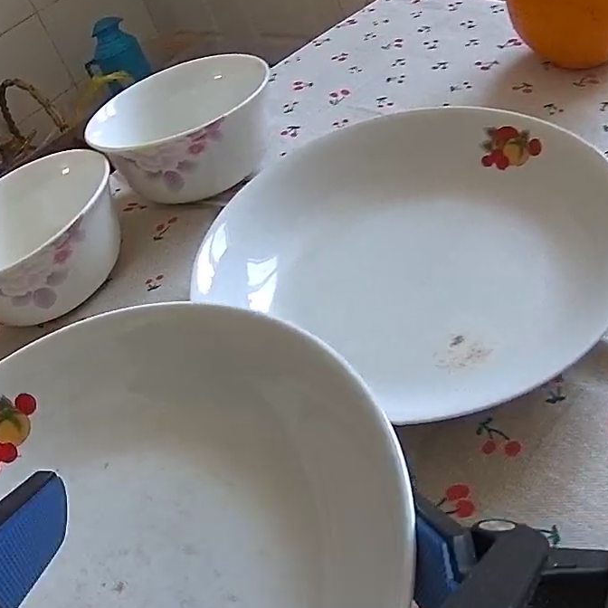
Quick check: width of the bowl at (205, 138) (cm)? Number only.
8.4
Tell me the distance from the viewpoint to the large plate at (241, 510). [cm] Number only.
15.9
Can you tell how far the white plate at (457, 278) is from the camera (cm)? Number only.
27.0
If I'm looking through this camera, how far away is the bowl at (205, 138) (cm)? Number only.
33.2
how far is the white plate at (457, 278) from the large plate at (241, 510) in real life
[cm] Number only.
16.0
